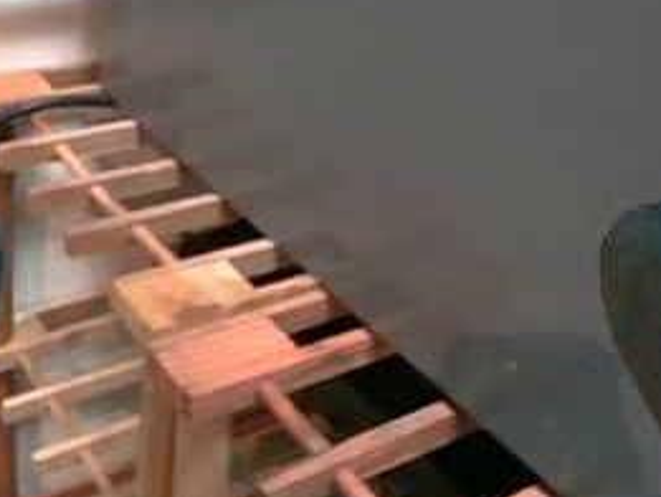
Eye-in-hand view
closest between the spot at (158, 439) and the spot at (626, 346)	the spot at (626, 346)
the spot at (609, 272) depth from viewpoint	11.1 centimetres
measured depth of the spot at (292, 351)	41.9 centimetres
